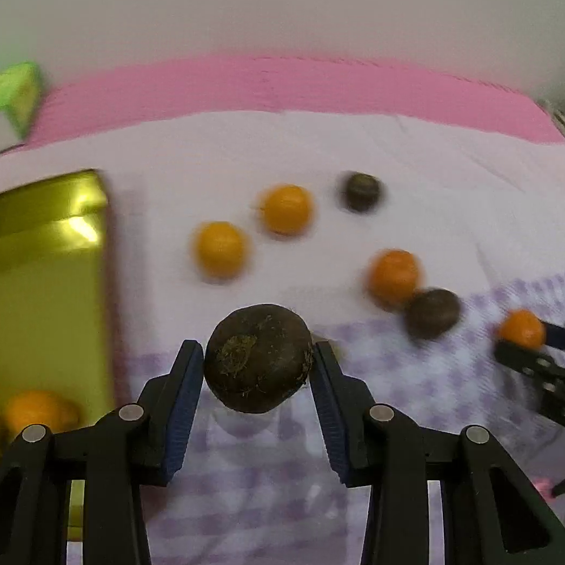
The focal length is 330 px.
Input: Trading the positions of the dark brown fruit at [260, 349] and the small dark fruit at [362, 190], which of them, the small dark fruit at [362, 190] or the dark brown fruit at [260, 349], moves to the right?
Output: the dark brown fruit
Input: With fake shallow focus locked on the nearest part of the scene, which of the dark brown fruit at [260, 349] or the small dark fruit at [362, 190] would look crisper?
Output: the dark brown fruit
Input: Which side of the dark brown fruit at [260, 349] is the small dark fruit at [362, 190] not on, left or right?
Output: left
